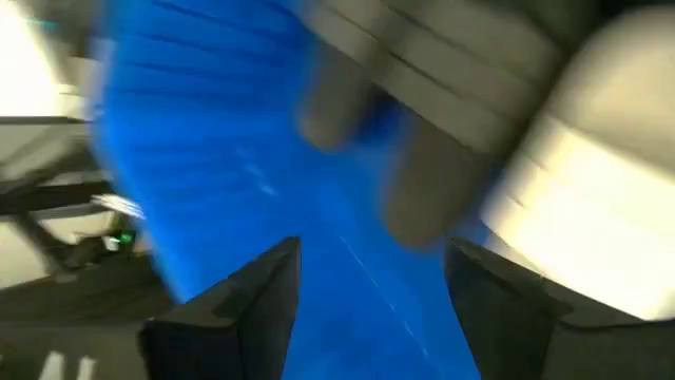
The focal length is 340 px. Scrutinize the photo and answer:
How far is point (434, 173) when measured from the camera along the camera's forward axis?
26.1 centimetres

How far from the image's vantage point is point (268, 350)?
74 mm

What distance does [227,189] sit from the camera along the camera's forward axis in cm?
37.4

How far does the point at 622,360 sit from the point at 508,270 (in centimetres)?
3.3

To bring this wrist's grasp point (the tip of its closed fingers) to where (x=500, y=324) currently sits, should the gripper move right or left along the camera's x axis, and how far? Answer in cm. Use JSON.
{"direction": "right", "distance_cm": 2.4}

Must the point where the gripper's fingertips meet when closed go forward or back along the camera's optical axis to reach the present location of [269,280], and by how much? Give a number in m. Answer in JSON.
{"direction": "back", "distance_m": 0.035}

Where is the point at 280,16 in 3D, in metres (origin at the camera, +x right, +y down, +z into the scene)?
(-0.071, -0.198, 0.387)

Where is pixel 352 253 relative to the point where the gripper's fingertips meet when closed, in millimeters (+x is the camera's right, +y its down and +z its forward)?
(1, 56, 303)

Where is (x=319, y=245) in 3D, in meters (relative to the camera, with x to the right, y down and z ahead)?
(-0.027, 0.061, 0.391)

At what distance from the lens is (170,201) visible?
327mm

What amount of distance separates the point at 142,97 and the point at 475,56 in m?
0.33

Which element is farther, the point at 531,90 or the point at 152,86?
the point at 152,86

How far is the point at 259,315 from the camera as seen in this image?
0.07 m

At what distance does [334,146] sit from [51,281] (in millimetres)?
2285

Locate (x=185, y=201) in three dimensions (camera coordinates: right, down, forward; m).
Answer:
(-0.155, 0.009, 0.336)

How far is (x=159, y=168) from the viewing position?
0.34 meters

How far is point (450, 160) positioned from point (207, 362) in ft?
0.74

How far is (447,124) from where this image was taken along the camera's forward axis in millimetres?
201

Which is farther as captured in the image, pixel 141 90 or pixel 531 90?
pixel 141 90

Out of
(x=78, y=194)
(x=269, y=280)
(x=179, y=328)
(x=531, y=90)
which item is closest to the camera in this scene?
(x=179, y=328)

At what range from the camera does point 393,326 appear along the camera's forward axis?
373mm

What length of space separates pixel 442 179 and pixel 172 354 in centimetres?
23.9

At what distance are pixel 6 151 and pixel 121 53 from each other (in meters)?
1.74

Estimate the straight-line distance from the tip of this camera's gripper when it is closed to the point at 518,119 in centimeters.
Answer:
14.1

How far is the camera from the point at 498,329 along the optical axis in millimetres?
76

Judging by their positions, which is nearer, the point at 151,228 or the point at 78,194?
the point at 151,228

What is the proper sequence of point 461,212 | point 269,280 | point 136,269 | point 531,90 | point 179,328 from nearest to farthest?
point 179,328, point 269,280, point 531,90, point 461,212, point 136,269
